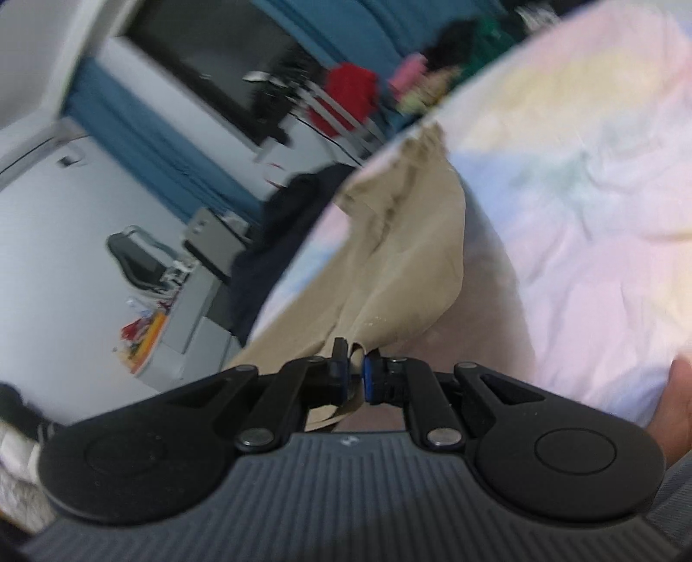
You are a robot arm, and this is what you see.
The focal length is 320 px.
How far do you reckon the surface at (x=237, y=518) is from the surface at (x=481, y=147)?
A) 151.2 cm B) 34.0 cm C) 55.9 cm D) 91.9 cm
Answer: C
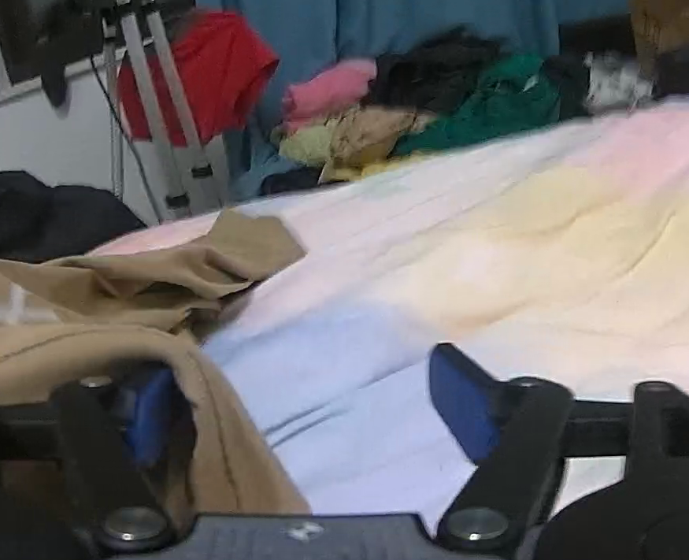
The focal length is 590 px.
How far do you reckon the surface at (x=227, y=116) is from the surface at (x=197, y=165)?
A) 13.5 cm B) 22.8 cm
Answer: A
